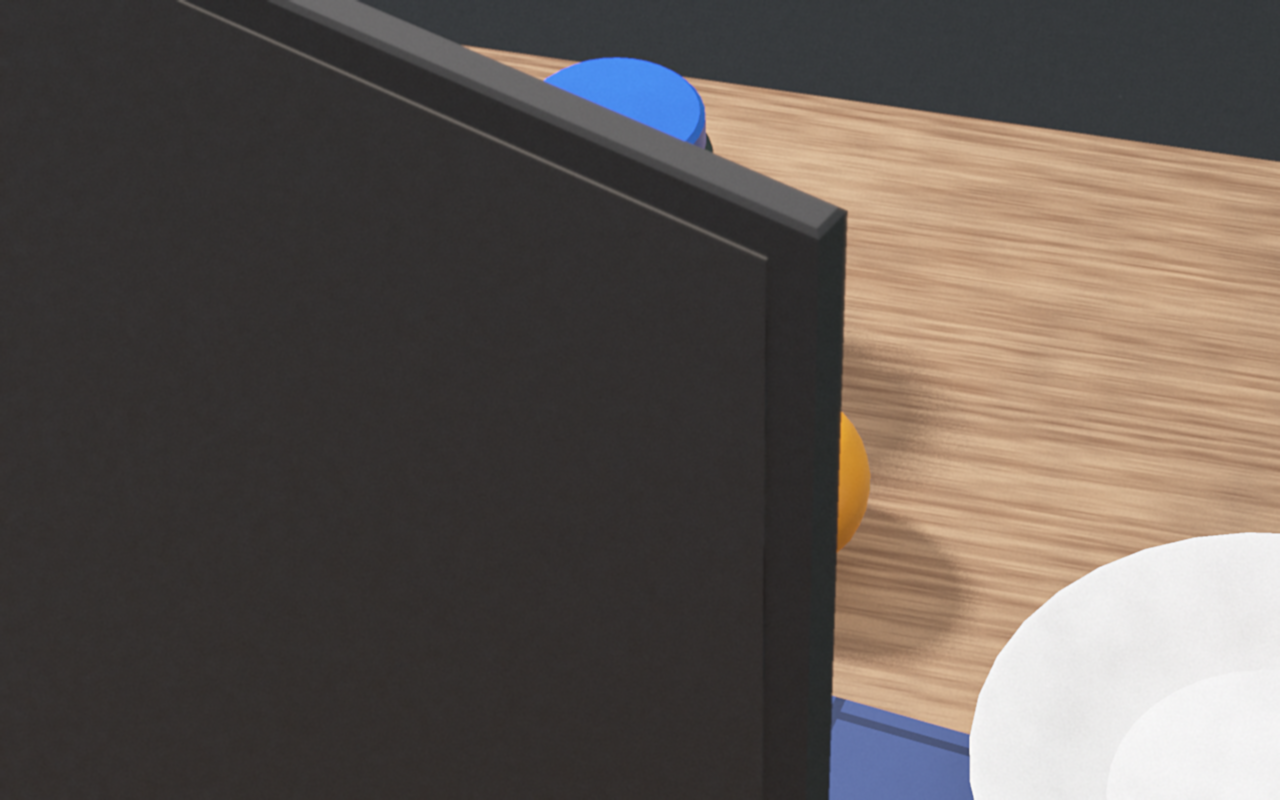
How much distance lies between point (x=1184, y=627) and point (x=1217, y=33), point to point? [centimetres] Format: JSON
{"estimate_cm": 162.7}
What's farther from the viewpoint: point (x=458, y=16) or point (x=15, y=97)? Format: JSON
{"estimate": "point (x=458, y=16)"}
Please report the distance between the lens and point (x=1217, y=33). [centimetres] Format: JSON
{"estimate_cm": 256.6}
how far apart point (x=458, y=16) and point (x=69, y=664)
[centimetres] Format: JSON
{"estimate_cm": 194.8}
